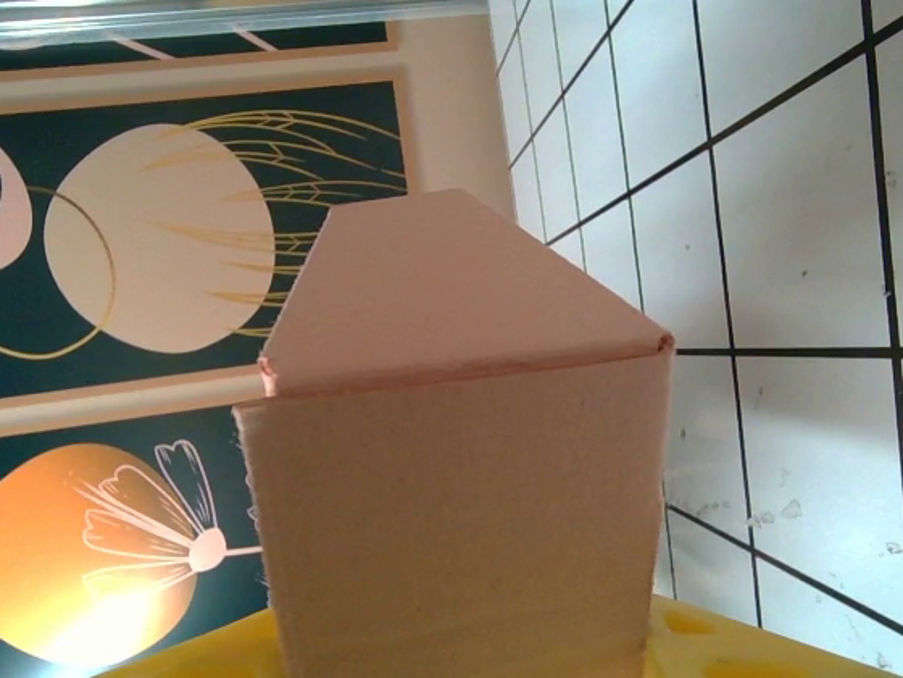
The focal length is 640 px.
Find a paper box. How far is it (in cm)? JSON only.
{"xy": [455, 443], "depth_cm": 6.1}
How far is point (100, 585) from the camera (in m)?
0.735
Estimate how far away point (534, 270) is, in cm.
9.2
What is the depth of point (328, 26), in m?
0.725
